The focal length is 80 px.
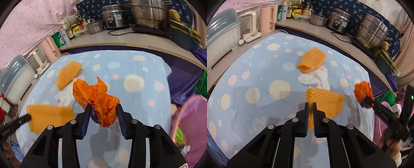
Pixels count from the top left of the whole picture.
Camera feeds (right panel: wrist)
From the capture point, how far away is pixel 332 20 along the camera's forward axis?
0.562m

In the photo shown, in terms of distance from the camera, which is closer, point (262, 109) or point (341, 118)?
point (262, 109)

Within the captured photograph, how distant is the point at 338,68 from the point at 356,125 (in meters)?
0.250

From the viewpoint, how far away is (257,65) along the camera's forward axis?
0.240m

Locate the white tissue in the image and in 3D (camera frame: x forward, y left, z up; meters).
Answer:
(316, 78), at (0.272, -0.022, 0.018)

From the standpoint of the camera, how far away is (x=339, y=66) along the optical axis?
0.352 metres

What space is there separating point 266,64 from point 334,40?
465mm

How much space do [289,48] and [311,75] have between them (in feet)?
0.589

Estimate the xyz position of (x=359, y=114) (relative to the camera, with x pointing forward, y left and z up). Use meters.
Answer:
(0.237, -0.178, -0.114)

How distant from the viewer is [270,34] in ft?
1.509

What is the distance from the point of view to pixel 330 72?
1.020 feet

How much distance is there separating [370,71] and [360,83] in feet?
1.298

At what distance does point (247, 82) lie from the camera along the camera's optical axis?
0.636 ft

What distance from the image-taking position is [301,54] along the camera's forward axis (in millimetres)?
329

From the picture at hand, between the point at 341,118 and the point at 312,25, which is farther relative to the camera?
the point at 312,25

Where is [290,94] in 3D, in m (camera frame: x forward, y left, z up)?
(0.218, 0.056, -0.030)

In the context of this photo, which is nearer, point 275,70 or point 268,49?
point 275,70

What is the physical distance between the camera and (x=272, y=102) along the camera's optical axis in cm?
19.0
